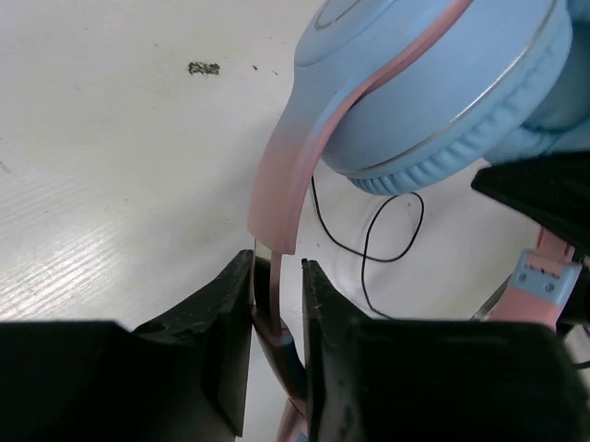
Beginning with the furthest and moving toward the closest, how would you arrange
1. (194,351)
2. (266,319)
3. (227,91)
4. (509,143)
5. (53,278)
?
(227,91) → (53,278) → (509,143) → (266,319) → (194,351)

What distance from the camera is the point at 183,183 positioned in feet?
1.020

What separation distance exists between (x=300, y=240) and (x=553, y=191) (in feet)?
0.713

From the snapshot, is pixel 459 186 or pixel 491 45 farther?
pixel 459 186

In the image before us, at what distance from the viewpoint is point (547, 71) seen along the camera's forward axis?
0.105 meters

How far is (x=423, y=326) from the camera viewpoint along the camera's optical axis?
3.5 centimetres

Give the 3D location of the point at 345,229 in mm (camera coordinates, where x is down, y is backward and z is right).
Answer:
(6, -373, 52)

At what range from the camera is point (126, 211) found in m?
0.291

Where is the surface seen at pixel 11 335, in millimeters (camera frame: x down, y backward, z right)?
(10, -33, -27)

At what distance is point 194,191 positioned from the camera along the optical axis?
314 millimetres

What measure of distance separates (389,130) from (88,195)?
0.256 meters

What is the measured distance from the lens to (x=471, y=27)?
0.097m

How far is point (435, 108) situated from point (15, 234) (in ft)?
0.960

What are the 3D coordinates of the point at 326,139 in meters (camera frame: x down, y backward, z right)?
(-0.025, -0.105, 0.009)

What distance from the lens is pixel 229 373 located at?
9.2 cm

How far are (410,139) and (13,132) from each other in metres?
0.291

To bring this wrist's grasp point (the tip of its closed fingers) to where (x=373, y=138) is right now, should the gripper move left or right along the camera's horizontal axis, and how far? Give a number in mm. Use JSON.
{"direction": "right", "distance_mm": 31}

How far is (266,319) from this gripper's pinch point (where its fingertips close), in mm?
32

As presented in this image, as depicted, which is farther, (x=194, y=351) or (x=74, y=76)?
(x=74, y=76)

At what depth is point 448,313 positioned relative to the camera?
42.3 centimetres

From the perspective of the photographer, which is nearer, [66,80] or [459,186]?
[66,80]

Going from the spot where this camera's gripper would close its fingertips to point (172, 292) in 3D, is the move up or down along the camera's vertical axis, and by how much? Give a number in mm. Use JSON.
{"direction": "down", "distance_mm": 40}

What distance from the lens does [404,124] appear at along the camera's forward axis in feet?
0.352

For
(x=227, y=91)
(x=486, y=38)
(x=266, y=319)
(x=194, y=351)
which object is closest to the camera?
(x=194, y=351)

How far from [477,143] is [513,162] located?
0.273ft

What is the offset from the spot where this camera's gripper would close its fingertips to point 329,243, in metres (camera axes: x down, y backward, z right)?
(0.003, -0.215, 0.041)

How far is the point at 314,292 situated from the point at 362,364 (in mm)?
62
